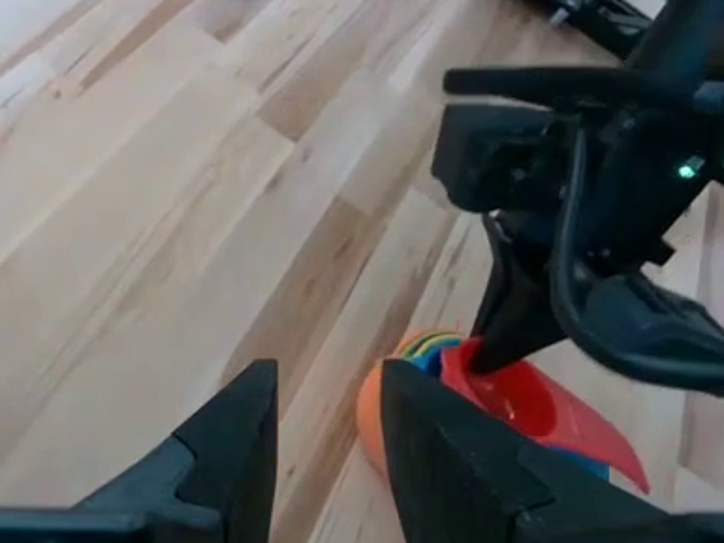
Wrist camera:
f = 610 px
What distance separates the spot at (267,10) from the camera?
Approx. 50.0 centimetres.
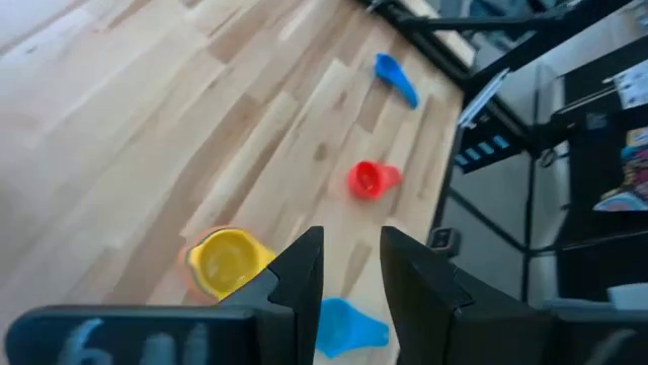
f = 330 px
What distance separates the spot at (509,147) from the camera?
Approx. 87.0 centimetres.
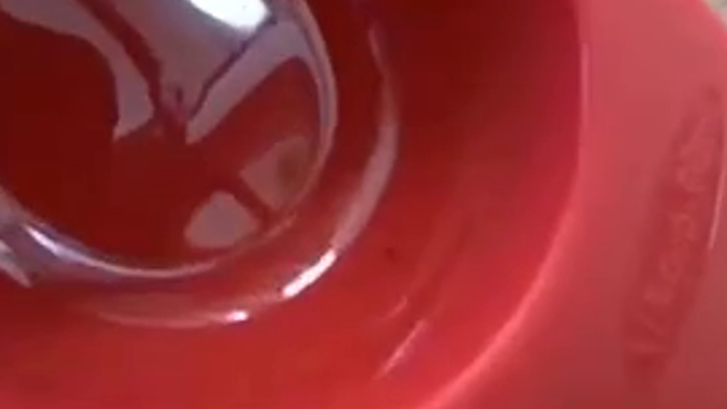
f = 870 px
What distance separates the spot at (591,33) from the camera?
Approx. 7.2 centimetres.
